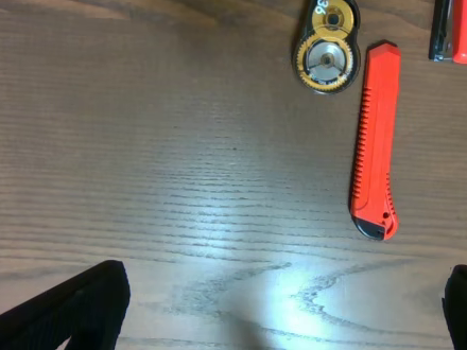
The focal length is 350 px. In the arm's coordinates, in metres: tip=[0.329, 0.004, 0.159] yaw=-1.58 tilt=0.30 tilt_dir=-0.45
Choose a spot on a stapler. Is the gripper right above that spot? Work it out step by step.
Stapler: pixel (463, 11)
Spot straight below the gripper: (254, 162)
Error right in the picture: about 0.131 m
Error up in the picture: about 0.104 m
Picture right, in the arm's axes = (cos(yaw), sin(yaw)) = (cos(-1.58), sin(-1.58)) = (-0.009, -1.000)
Picture up, in the arm's axes = (-sin(yaw), cos(yaw)) = (1.000, -0.009)
Move = error right * picture right + error up * picture up = 0.131 * (-0.009, -1.000) + 0.104 * (1.000, -0.009) = (0.103, -0.132) m
Goal = tip + move = (0.329, 0.004) + (0.103, -0.132) = (0.432, -0.128) m
Distance to move = sqrt(0.103^2 + (-0.132)^2) = 0.167 m
Lined up (within 0.02 m)? 0.167 >= 0.02, so no
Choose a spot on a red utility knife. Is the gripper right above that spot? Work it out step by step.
Red utility knife: pixel (373, 211)
Spot straight below the gripper: (254, 162)
Error right in the picture: about 0.090 m
Error up in the picture: about -0.037 m
Picture right, in the arm's axes = (cos(yaw), sin(yaw)) = (cos(-1.58), sin(-1.58)) = (-0.009, -1.000)
Picture up, in the arm's axes = (-sin(yaw), cos(yaw)) = (1.000, -0.009)
Move = error right * picture right + error up * picture up = 0.090 * (-0.009, -1.000) + (-0.037) * (1.000, -0.009) = (-0.038, -0.090) m
Goal = tip + move = (0.329, 0.004) + (-0.038, -0.090) = (0.291, -0.086) m
Distance to move = sqrt((-0.038)^2 + (-0.090)^2) = 0.098 m
Lined up (within 0.02 m)? 0.098 >= 0.02, so no
